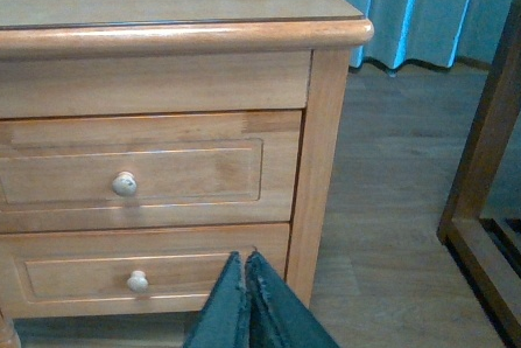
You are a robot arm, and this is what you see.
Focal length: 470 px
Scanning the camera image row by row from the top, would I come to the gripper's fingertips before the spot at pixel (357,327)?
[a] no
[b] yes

b

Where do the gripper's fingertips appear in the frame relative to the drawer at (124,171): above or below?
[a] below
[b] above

a

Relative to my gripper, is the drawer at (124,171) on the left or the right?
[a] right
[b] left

b

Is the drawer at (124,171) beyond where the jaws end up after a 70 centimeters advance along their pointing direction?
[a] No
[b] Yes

a

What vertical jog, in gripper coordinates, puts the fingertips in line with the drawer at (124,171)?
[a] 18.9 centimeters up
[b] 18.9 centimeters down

b

